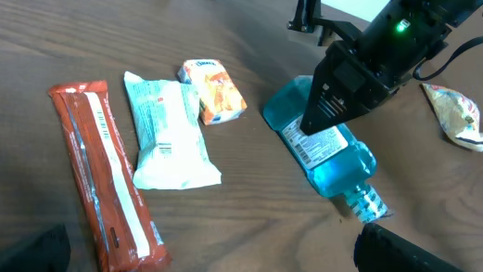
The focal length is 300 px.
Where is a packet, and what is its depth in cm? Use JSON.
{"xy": [174, 167], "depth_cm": 24.9}
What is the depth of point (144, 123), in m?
0.266
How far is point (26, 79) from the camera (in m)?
0.263
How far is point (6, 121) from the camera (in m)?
0.236
